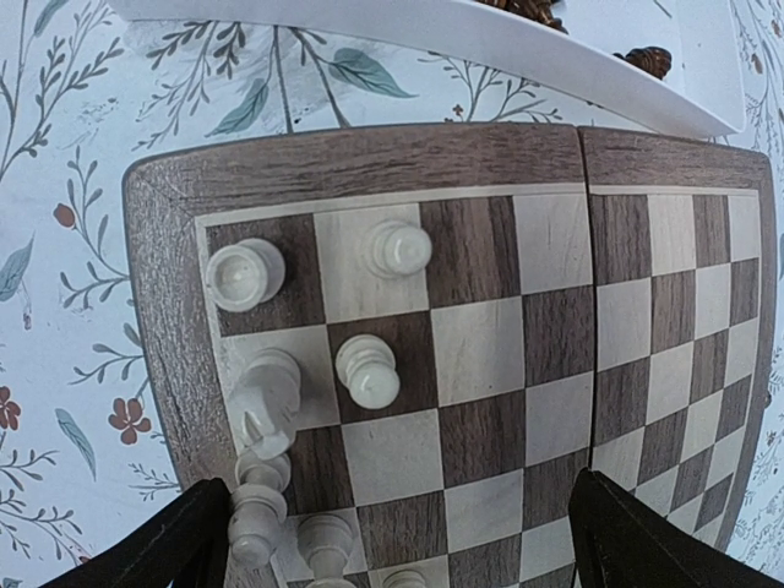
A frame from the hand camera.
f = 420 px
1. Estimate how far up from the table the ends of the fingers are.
5.4 cm
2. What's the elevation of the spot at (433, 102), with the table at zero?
0.0 cm
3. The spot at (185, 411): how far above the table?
2.4 cm
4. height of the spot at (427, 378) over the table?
2.5 cm
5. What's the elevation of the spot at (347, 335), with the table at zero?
2.5 cm
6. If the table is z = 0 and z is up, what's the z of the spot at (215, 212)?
2.5 cm
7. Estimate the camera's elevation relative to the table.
13.9 cm
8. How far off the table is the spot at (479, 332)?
2.6 cm
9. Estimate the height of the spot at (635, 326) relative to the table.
2.6 cm
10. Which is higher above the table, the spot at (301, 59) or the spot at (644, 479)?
the spot at (644, 479)
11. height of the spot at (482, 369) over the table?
2.6 cm
